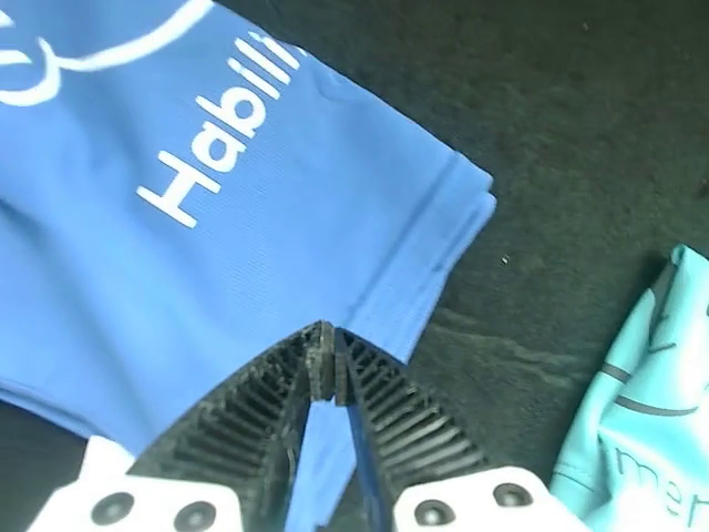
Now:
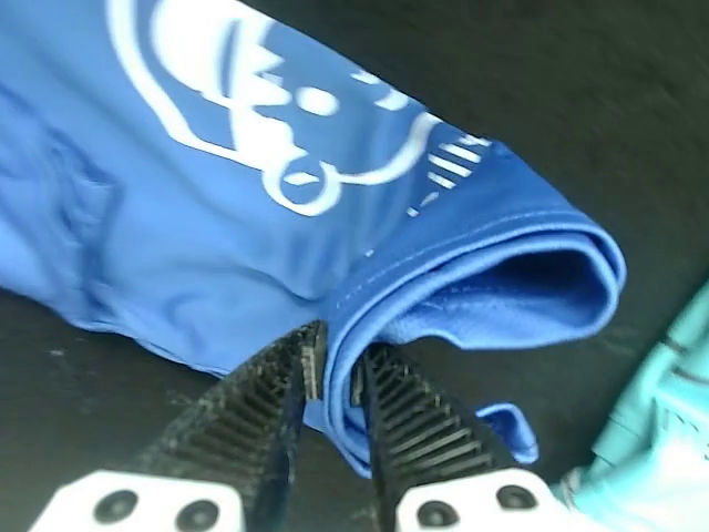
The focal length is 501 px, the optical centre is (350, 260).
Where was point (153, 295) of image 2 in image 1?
out of view
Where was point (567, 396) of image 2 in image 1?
[504, 445]
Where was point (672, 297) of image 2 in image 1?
[605, 316]
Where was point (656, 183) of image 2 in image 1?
[570, 186]
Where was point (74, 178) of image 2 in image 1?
out of view
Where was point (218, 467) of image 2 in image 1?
on the gripper
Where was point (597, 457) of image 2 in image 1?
hidden
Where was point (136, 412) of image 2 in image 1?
out of view
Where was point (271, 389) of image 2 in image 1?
on the gripper
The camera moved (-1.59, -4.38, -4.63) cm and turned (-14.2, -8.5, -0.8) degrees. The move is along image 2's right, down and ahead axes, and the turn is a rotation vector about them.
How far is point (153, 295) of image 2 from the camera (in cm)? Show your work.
Match in image 1: out of view, so can't triangulate
Depth ≈ 21.3 cm
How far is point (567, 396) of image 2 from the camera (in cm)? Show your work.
Match in image 1: (504, 445)
Lens distortion: small
Without the rotation = (504, 445) rotated by (14.2, 8.5, 0.8) degrees = (576, 322)
Disparity in y = 322 - 396 = -74 px
Pixels from centre = 322 - 260 = 62 px
Depth = (focal length × move down - pixels from centre × move ahead) / disparity = (501 × (-4.38) - 62 × (-4.63)) / (-74) = (-2194.38 - (-287.06)) / (-74) = -1907.32 / (-74) = 25.8 cm
